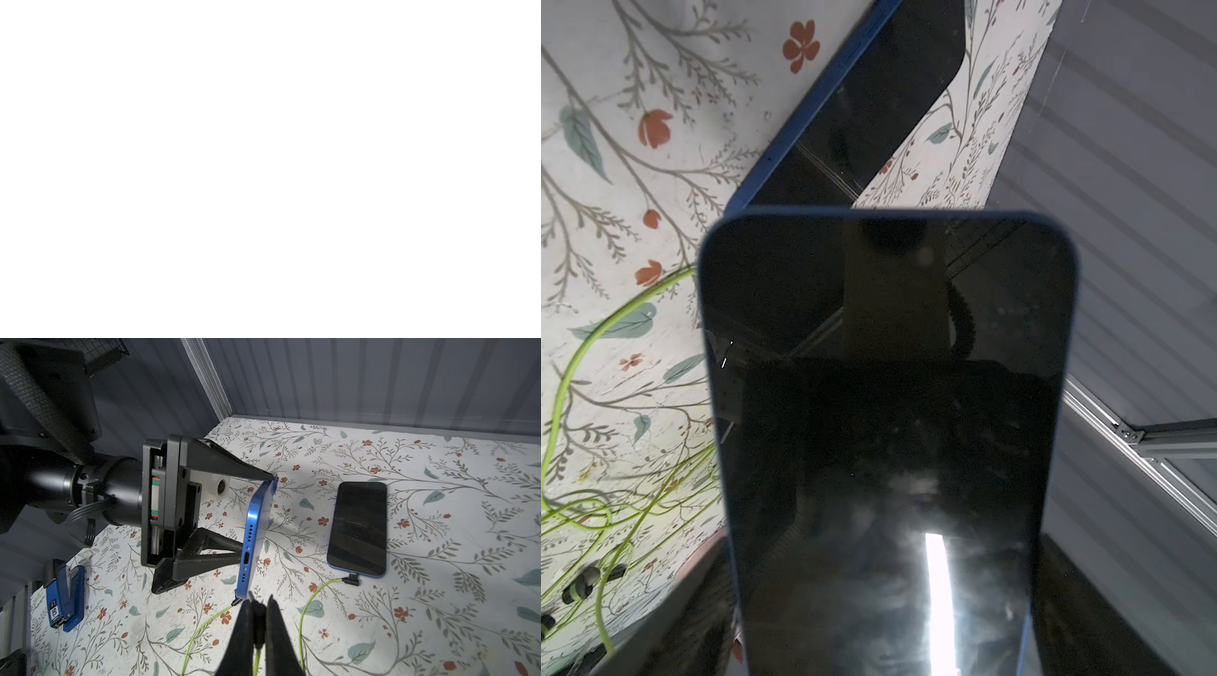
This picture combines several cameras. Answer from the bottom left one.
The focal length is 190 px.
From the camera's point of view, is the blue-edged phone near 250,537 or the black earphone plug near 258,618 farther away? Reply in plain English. Between the black earphone plug near 258,618 and the blue-edged phone near 250,537, the more distant from the lens is the blue-edged phone.
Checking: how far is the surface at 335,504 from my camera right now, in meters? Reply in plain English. The z-distance from the camera to the surface at 335,504 is 0.323 m.
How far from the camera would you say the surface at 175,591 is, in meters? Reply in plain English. Seen from the camera, the surface at 175,591 lies at a depth of 0.322 m.
